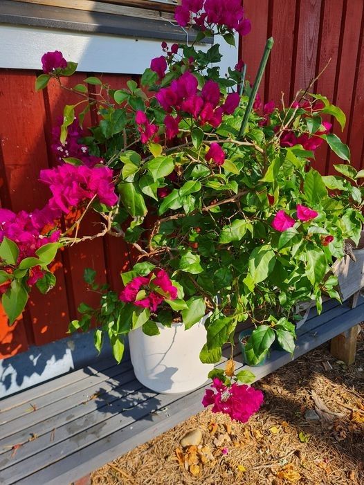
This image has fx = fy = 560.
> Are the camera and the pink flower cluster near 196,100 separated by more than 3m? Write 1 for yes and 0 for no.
0
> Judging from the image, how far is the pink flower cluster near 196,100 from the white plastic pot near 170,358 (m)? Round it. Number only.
0.8
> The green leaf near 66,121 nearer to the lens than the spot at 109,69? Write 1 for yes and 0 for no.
1
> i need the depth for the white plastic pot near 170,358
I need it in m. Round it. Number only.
1.6
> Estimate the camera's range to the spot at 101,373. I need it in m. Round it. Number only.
1.8
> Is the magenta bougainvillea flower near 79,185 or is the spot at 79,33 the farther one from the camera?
spot at 79,33
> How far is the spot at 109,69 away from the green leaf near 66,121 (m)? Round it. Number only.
0.4
